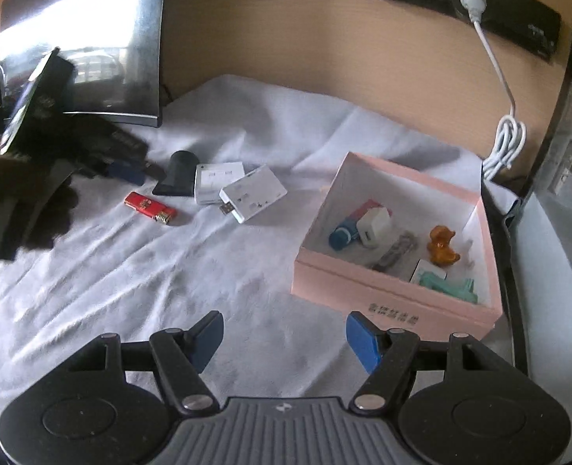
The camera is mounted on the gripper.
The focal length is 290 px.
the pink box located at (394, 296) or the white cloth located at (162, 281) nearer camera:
the pink box
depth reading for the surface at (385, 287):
0.23 meters
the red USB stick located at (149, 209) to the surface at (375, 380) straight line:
0.35 meters
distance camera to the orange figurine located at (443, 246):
0.32 meters
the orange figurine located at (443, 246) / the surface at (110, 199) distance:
0.45 meters
